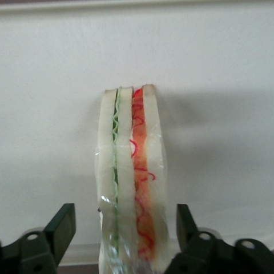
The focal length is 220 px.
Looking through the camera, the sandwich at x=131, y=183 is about 14.7 cm away.
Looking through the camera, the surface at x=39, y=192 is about 23.8 cm away.
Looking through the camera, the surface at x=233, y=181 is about 23.4 cm away.
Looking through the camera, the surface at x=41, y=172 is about 23.1 cm away.
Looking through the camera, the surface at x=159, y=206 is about 14.6 cm away.
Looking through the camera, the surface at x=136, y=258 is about 13.6 cm away.
